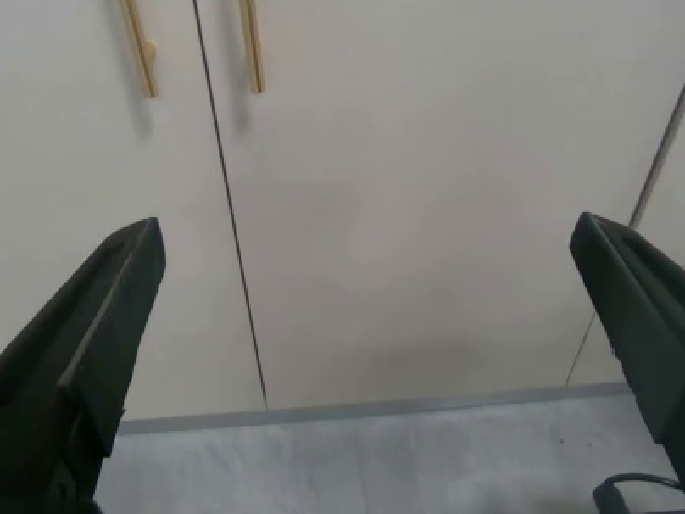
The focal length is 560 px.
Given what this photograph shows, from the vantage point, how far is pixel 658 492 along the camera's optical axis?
2.512 feet

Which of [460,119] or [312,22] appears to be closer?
[312,22]

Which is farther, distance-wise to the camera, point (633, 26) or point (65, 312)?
point (633, 26)

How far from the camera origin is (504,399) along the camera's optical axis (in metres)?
0.84

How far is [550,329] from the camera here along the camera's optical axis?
0.68 meters

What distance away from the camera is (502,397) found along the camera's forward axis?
2.743 feet

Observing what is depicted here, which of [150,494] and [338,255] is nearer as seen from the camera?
[338,255]

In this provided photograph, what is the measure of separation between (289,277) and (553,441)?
493mm

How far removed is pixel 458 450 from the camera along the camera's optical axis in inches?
31.46

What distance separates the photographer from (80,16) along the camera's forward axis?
38.5 cm

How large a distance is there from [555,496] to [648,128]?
20.01 inches

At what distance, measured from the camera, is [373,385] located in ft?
2.35

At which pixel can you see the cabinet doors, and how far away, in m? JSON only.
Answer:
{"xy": [434, 168], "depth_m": 0.507}

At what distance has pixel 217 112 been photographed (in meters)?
0.45

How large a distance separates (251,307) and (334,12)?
0.32 meters

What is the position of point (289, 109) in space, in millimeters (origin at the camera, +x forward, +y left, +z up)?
(452, 44, 119)

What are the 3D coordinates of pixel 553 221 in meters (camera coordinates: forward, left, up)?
(0.566, -0.211, 0.036)
